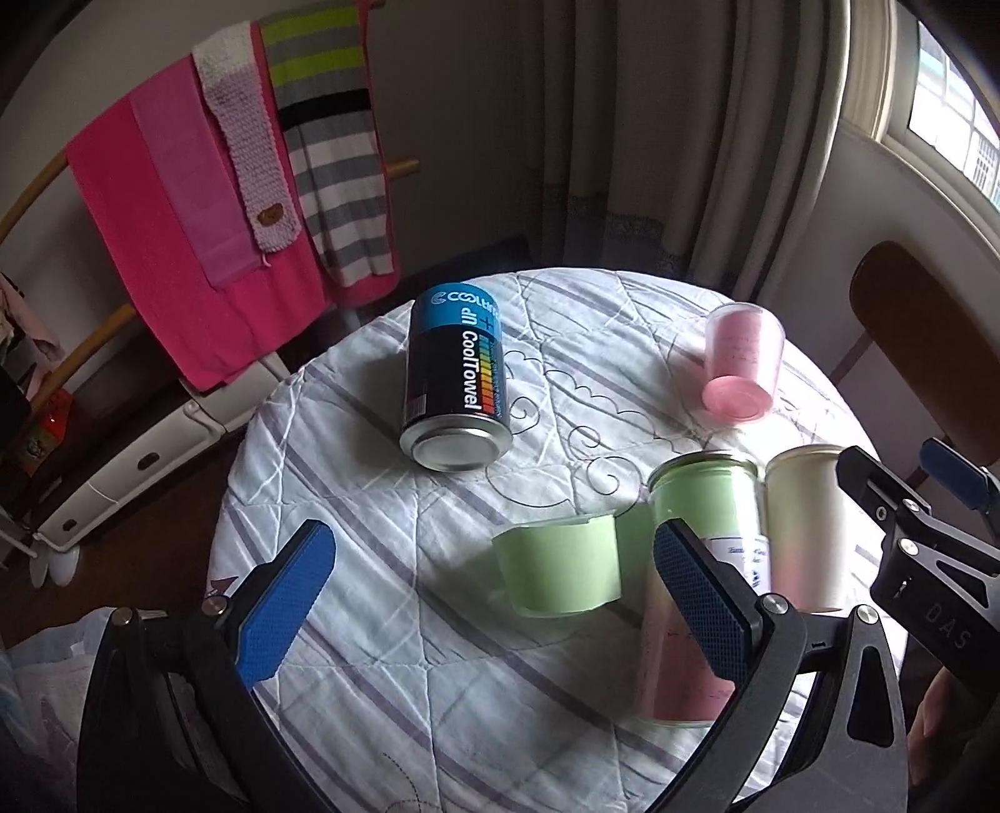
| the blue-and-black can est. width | 5.7 centimetres. |
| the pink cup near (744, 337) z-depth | 21.8 centimetres. |
